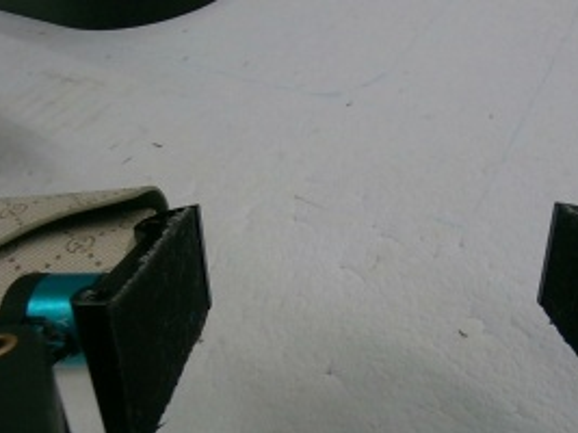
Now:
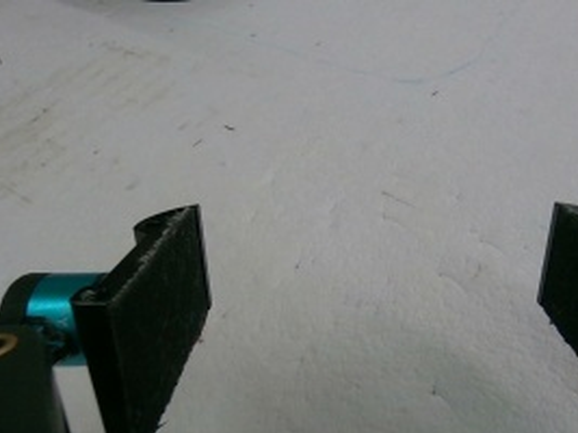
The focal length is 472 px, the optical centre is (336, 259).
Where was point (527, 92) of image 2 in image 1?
[433, 99]
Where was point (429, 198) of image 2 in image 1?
[337, 199]
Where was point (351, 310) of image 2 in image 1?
[260, 304]
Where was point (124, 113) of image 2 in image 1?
[59, 136]
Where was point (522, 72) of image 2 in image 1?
[430, 81]
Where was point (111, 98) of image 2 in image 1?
[47, 123]
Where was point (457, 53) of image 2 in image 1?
[373, 66]
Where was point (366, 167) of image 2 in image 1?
[282, 175]
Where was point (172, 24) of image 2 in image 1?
[109, 51]
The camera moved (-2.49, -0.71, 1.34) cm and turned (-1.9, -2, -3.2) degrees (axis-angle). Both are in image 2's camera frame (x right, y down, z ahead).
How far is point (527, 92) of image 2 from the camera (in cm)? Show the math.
In image 1: (433, 99)
Lens distortion: small
With the camera's turn undone = (433, 99) rotated by (1.9, 2, 3.2) degrees = (461, 86)
Parallax in x = 461 − 527 = -66 px
Pixels from centre = 461 − 336 = 125 px
Depth = (focal length × move right − pixels from centre × move ahead) ÷ parallax = (472 × (-2.49) − 125 × 1.34) ÷ (-66) = (-1175.28 − 167.5) ÷ (-66) = -1342.78 ÷ (-66) = 20.3 cm
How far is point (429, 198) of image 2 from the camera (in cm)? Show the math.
In image 1: (337, 199)
Lens distortion: small
With the camera's turn undone = (337, 199) rotated by (1.9, 2, 3.2) degrees = (357, 184)
Parallax in x = 357 − 429 = -72 px
Pixels from centre = 357 − 336 = 21 px
Depth = (focal length × move right − pixels from centre × move ahead) ÷ parallax = (472 × (-2.49) − 21 × 1.34) ÷ (-72) = (-1175.28 − 28.14) ÷ (-72) = -1203.42 ÷ (-72) = 16.7 cm
